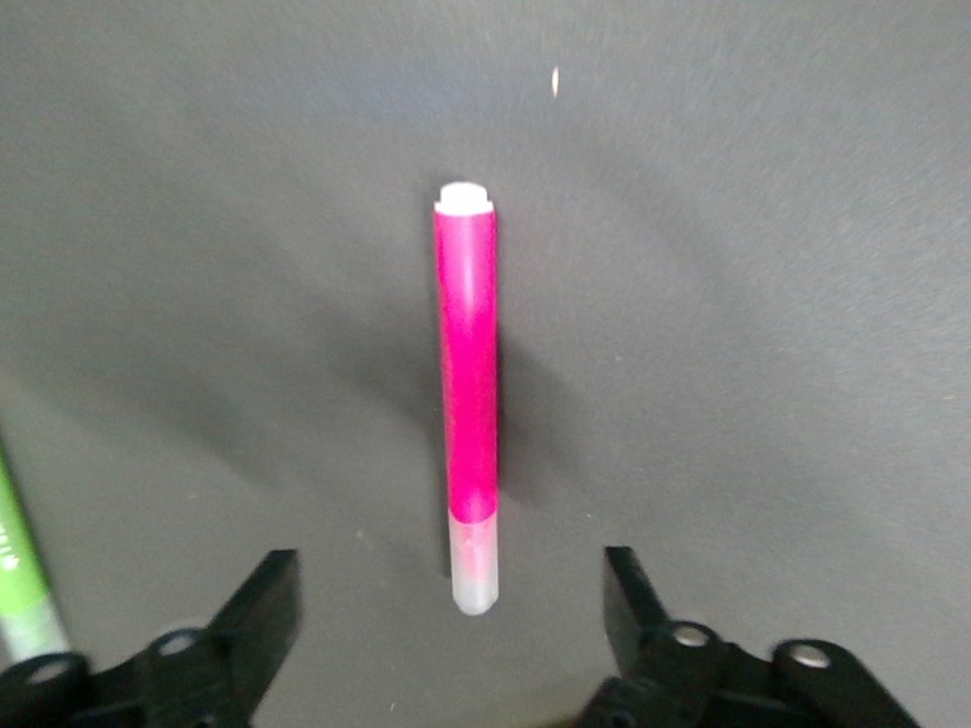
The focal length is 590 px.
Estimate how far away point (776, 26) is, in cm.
13.7
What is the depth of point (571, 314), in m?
0.167
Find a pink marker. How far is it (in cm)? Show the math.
Location: (469, 399)
Edges: (443, 399), (496, 398)
Size in pixels = sqrt((496 - 443)**2 + (399 - 398)**2) = 53 px
Real size ~ 1.5 cm
Depth = focal length * real size / size in pixels = 590 * 1.5 / 53 = 16.7 cm
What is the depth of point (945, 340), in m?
0.158
